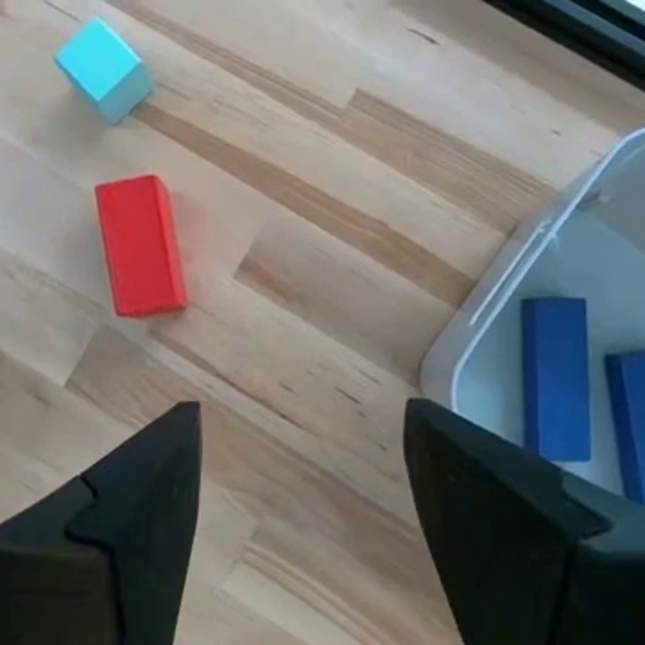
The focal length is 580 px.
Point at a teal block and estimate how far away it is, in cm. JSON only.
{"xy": [104, 67], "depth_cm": 26.5}
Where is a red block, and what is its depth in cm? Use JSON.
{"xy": [140, 242], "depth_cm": 26.1}
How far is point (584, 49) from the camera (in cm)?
28.9
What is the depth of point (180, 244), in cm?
29.2
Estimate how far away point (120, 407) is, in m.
0.289
